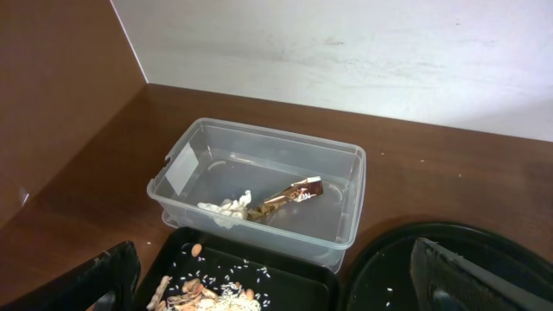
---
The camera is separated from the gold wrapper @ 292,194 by 0.489 m.
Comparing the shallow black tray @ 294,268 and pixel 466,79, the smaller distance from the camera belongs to the shallow black tray @ 294,268.
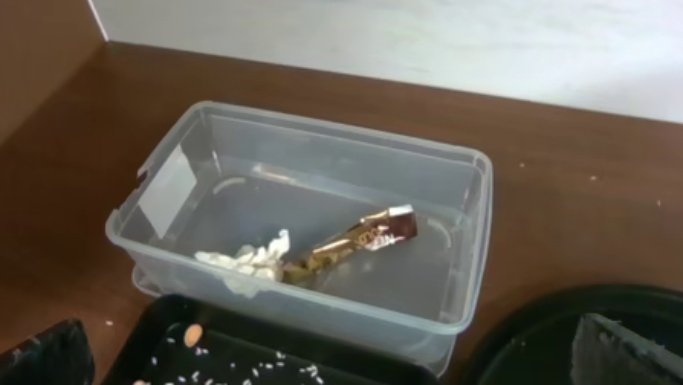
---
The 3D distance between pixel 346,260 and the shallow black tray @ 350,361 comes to 0.109 m.
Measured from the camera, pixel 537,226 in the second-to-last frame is 0.470 m away.
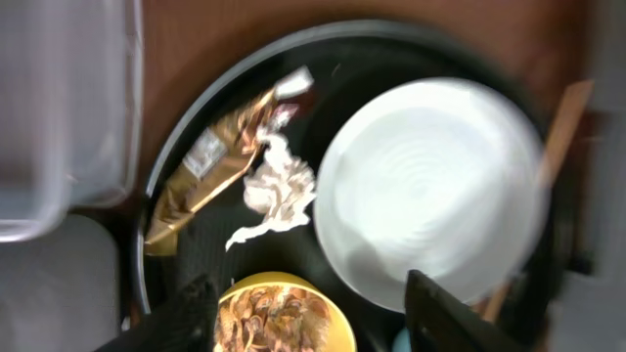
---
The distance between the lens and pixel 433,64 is 0.254 m.
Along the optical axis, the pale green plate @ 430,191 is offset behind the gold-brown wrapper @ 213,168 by 0.043 m.
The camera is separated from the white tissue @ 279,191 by 0.221 m.
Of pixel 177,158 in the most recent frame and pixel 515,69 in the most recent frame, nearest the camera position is pixel 177,158 in the most recent frame.
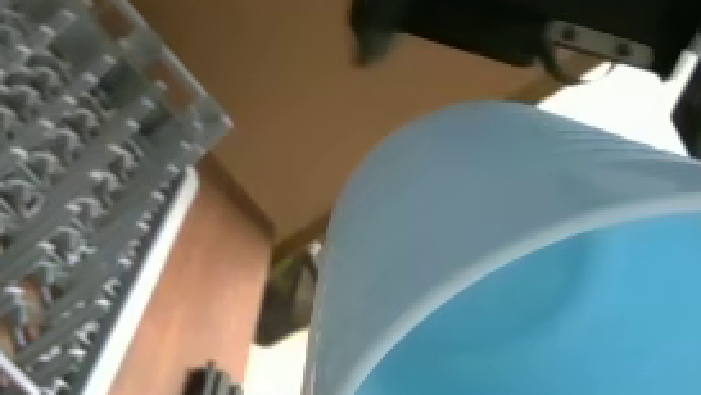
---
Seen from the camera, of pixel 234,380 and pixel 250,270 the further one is pixel 250,270.
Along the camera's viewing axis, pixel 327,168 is 0.995 m out.
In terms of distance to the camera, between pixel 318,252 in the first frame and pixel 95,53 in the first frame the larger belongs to pixel 95,53 in the first frame.
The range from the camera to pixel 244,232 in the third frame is 0.253 m.
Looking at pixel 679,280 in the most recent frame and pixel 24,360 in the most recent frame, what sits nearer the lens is pixel 679,280 in the most recent frame.
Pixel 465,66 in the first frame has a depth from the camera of 0.534 m.
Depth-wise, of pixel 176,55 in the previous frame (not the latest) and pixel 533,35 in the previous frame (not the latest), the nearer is pixel 176,55 in the previous frame (not the latest).
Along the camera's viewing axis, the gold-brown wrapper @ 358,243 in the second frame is 0.491 m out.
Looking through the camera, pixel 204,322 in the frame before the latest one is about 0.084 m away.
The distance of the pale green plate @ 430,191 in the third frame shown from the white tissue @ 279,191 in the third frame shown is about 0.131 m.
